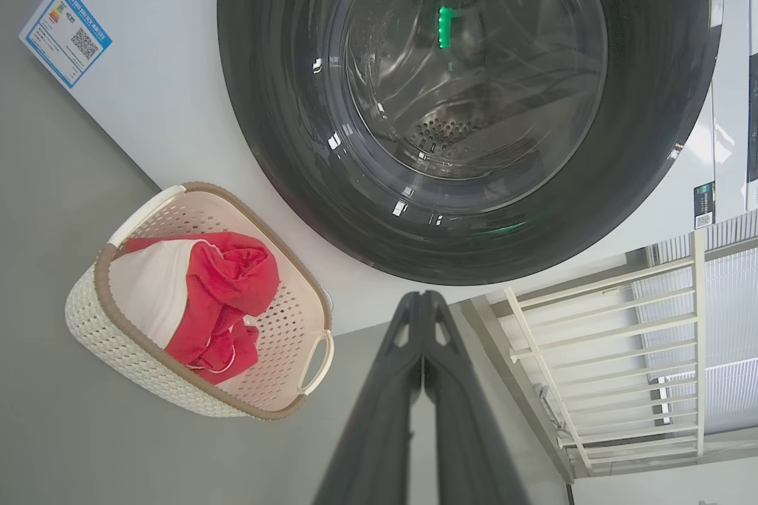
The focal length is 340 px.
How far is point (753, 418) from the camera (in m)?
2.326
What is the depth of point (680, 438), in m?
2.480
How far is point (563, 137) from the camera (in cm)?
39.2
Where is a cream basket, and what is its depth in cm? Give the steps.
Pixel: (194, 207)
Endpoints: (150, 391), (274, 236)
Size in the image = sqrt((274 - 150)^2 + (391 - 236)^2) = 198 px
Real size ≈ 25.0 cm
Depth = focal length * real size / size in the image = 340 * 25.0 / 198 = 42.9 cm
